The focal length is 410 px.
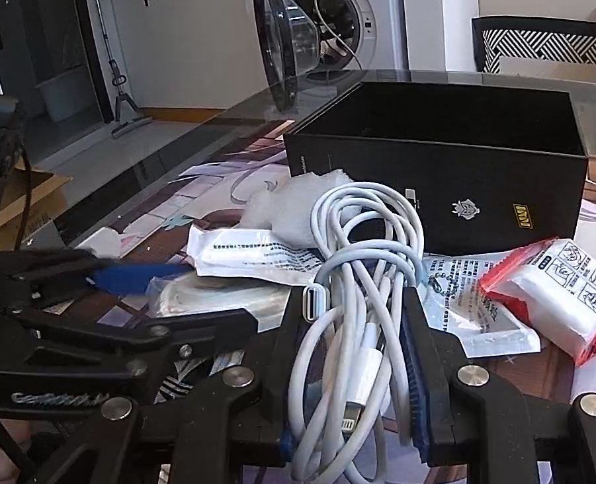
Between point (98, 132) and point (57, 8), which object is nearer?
point (98, 132)

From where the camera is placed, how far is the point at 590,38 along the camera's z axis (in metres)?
1.125

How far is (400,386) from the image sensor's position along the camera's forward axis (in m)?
0.083

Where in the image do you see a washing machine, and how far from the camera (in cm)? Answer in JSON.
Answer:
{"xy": [327, 8], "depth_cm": 118.8}

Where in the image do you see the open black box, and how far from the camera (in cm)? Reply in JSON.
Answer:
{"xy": [440, 166], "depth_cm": 19.3}

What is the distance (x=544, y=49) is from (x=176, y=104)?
6.168ft

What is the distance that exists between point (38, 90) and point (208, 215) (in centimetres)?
367.3

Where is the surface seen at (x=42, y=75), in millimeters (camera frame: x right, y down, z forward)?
(-2408, -1423, 2963)

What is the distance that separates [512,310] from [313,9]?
132.8 centimetres

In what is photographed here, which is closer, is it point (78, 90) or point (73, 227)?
point (73, 227)

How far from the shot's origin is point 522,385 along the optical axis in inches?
6.04

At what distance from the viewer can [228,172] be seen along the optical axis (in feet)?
1.288

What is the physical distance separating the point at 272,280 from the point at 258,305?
0.044 feet

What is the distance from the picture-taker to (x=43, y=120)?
10.189 ft

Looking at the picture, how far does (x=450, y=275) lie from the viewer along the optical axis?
0.686 feet

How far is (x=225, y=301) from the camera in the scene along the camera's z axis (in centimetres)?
19.4

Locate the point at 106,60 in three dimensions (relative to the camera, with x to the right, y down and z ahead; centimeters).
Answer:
(-120.3, -105.0, 209.5)

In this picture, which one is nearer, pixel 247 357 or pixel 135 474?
pixel 135 474

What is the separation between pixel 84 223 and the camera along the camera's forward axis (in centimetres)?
37.8
